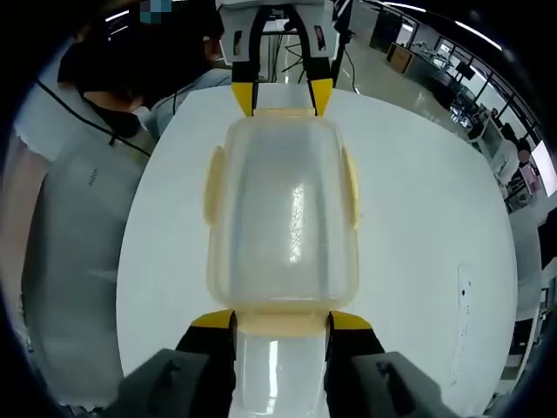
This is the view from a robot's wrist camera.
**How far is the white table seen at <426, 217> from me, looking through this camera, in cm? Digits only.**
24

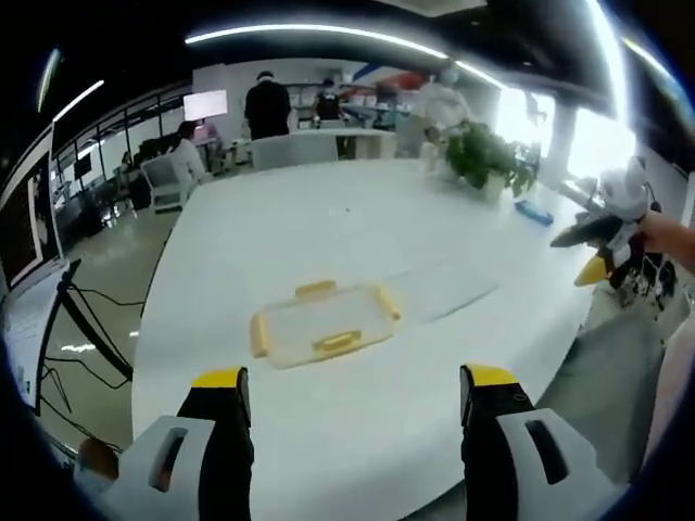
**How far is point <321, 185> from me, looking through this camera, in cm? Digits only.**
78

